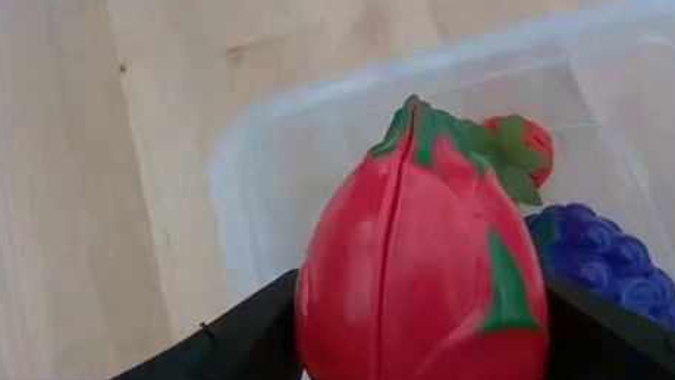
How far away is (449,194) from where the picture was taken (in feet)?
0.25

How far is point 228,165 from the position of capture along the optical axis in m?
0.20

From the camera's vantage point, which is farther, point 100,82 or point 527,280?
point 100,82

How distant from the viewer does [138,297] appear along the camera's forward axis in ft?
0.63

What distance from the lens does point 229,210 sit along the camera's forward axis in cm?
19.8

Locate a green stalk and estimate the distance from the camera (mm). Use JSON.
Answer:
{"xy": [508, 297], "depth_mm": 73}

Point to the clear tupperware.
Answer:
(339,87)

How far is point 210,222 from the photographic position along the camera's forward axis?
197 mm

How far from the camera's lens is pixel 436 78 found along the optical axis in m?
0.20

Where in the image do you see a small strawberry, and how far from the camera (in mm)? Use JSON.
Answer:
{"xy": [521, 147], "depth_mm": 154}

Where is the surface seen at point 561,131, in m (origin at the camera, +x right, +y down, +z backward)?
(0.093, -0.024, -0.191)

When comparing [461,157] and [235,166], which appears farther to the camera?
[235,166]

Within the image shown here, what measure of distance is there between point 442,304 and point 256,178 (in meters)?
0.14

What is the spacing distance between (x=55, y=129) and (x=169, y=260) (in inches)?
3.18

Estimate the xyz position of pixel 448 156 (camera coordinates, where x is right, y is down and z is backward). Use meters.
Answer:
(0.019, -0.006, -0.081)

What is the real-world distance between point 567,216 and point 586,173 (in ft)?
0.18

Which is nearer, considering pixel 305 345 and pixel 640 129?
pixel 305 345

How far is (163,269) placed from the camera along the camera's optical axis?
7.64 inches

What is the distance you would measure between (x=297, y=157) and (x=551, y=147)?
0.10 m

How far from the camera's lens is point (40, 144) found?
215 millimetres
